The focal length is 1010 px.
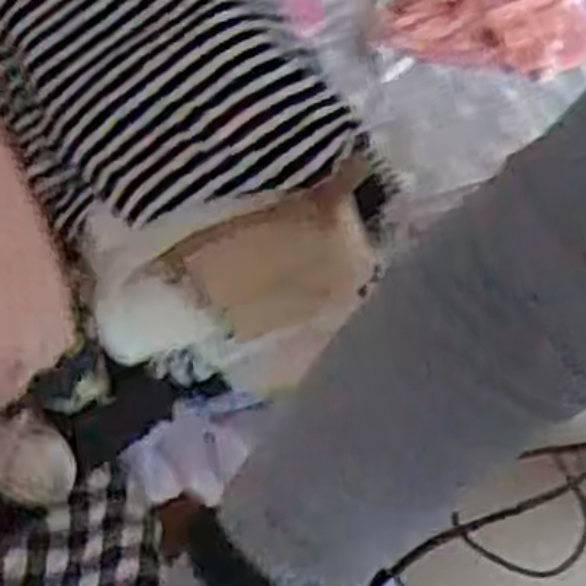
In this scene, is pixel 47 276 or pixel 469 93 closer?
pixel 47 276

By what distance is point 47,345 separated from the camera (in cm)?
64.9

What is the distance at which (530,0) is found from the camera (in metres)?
1.064

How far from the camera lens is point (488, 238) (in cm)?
36.0

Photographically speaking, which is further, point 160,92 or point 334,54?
point 334,54

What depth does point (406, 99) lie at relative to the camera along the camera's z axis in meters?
1.034

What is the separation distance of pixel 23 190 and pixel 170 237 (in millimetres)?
124

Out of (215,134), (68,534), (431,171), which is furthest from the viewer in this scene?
(431,171)

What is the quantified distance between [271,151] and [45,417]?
0.239m

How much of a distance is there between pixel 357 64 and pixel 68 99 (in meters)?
0.412

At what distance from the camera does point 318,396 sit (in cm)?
38.5

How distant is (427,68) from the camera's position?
3.436ft

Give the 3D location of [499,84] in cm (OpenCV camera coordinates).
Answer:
(20.9, -21.1, 104.3)

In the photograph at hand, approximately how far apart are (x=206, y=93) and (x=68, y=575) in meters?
0.328

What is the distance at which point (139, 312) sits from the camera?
2.278 ft

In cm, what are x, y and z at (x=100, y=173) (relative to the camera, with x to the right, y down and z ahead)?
(-13.0, -8.1, 68.0)

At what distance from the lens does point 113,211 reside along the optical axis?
2.193 ft

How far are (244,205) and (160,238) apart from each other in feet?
0.197

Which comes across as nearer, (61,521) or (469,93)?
(61,521)

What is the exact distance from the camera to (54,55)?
73.2cm

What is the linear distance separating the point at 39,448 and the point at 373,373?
0.388m

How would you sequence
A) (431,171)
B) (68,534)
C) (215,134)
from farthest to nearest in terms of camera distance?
(431,171) > (215,134) > (68,534)

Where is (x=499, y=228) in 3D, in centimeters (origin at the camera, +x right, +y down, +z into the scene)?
(7.2, -2.3, 35.8)
